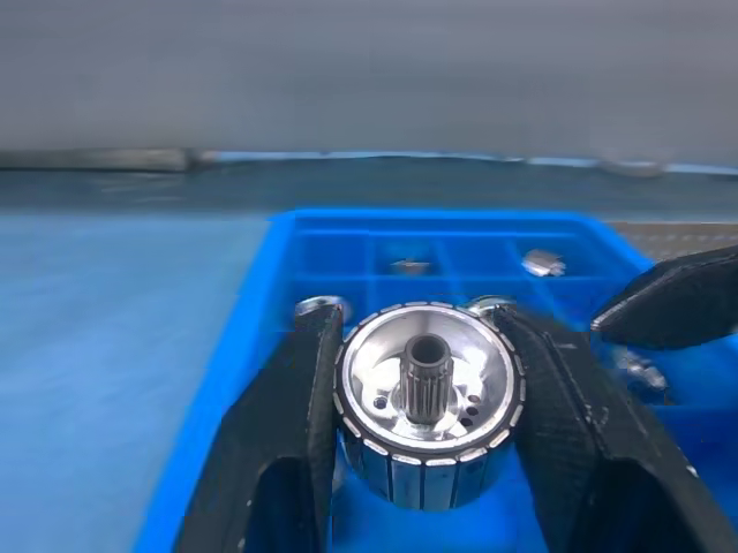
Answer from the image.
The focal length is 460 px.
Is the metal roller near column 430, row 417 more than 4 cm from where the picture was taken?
Yes.
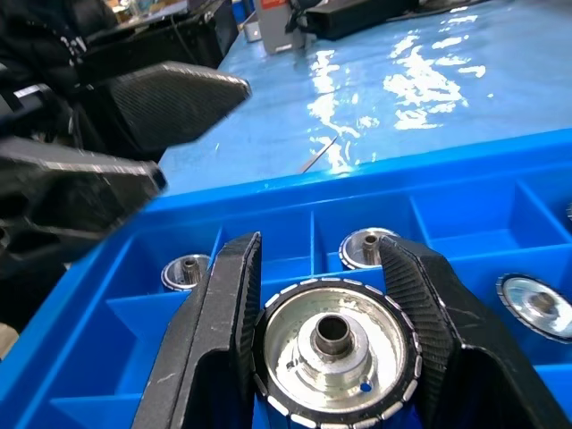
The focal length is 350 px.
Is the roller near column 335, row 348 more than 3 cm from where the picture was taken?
Yes.
